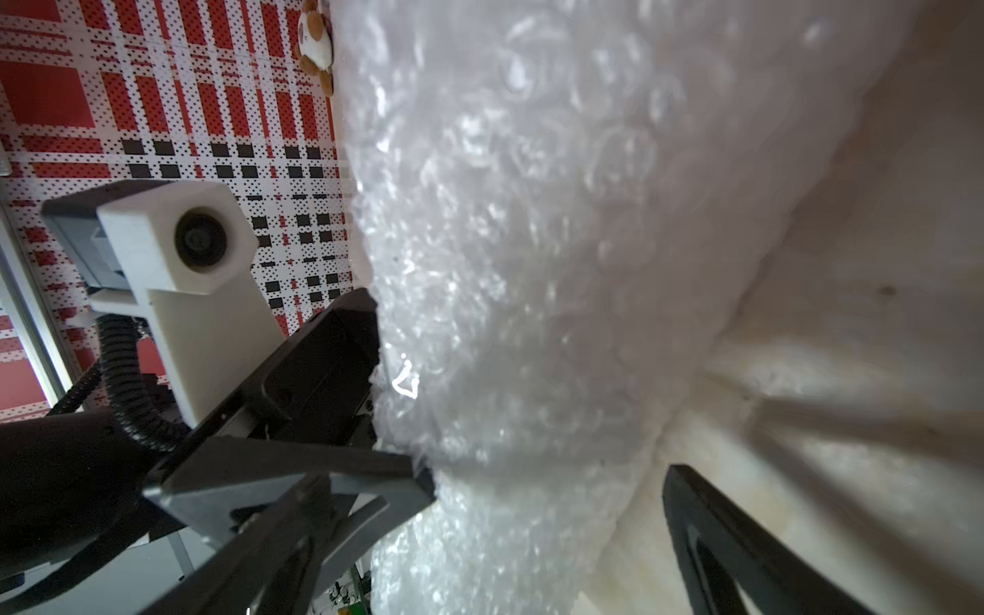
Under 6 cm from my fingertips to the bubble wrap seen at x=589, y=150?
no

